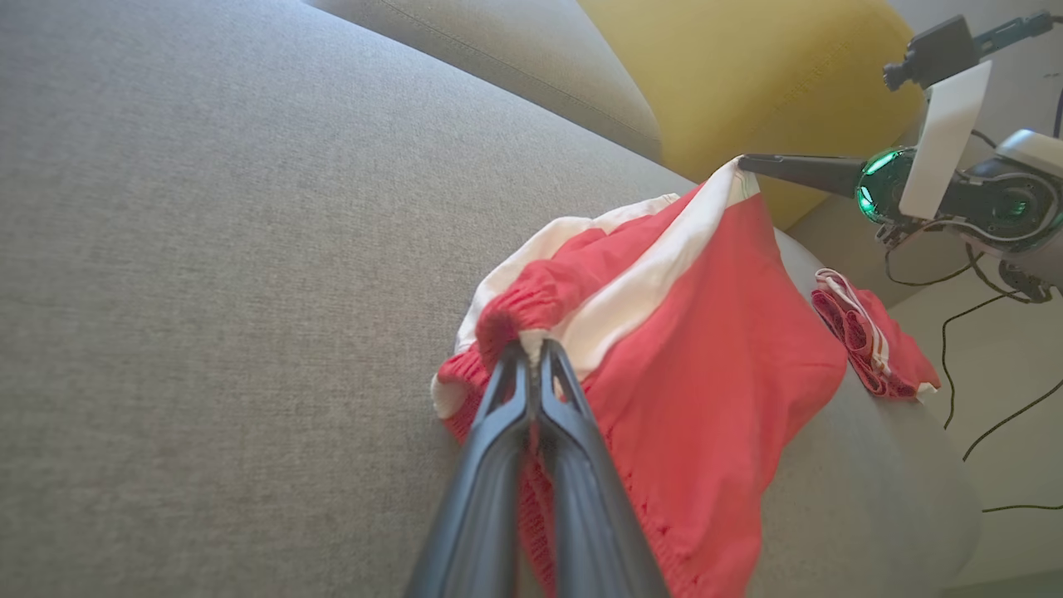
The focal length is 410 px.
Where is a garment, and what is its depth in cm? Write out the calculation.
Position in the image: (891, 364)
Opposite edges: (820, 269), (915, 398)
Size in pixels = sqrt((915 - 820)**2 + (398 - 269)**2) = 160 px
Actual size ~ 16.3 cm
Depth = focal length * actual size / size in pixels = 410 * 16.3 / 160 = 41.8 cm
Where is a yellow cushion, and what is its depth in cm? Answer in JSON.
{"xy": [754, 71], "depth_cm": 65.0}
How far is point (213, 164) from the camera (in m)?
0.162
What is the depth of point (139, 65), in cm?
17.4
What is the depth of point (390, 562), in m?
0.120
